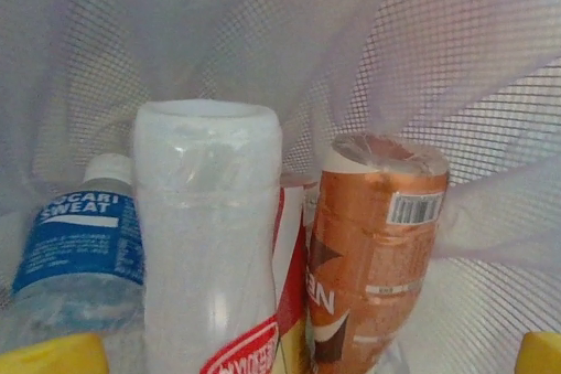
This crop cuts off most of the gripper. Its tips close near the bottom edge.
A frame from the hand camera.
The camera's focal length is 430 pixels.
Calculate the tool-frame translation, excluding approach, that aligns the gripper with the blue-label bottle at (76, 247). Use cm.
Move 10.5 centimeters to the left and 3.4 centimeters down.
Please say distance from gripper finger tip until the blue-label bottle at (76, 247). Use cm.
14.6 centimeters in a straight line.
